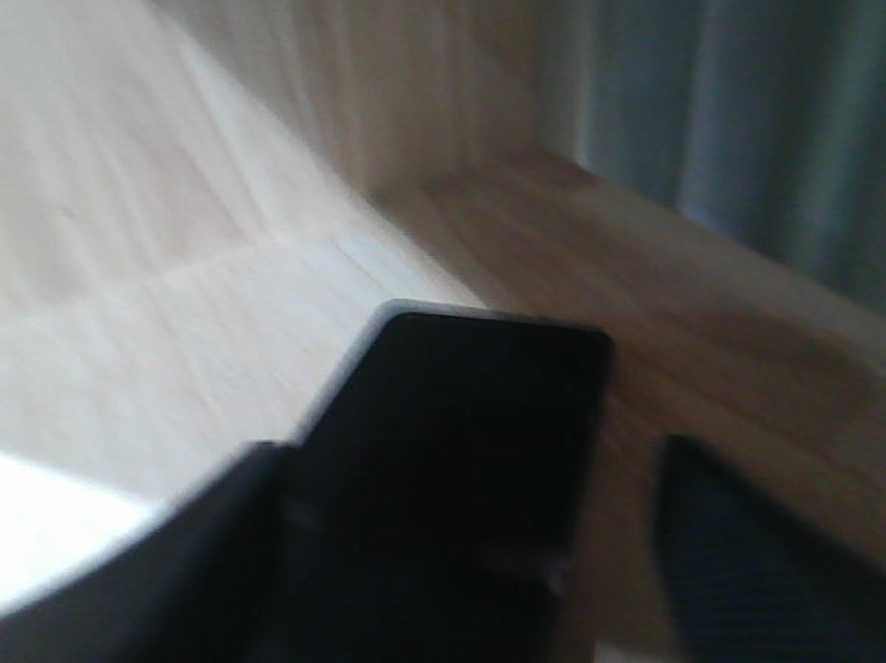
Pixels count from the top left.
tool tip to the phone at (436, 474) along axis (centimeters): 6.0
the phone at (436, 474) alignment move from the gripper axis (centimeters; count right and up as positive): [-0.9, -3.7]
